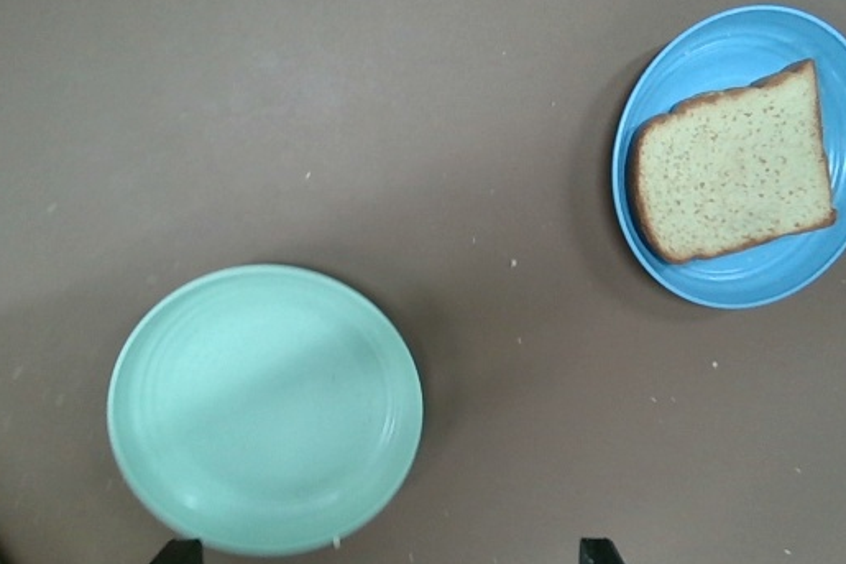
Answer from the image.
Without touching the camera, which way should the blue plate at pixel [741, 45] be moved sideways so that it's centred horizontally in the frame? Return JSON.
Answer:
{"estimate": "left"}
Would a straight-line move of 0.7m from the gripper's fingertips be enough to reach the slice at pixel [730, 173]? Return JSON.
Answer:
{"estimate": true}
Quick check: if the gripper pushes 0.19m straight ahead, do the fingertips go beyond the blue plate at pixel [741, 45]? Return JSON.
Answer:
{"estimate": false}
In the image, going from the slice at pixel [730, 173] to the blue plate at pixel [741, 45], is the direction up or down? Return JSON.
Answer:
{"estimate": "up"}
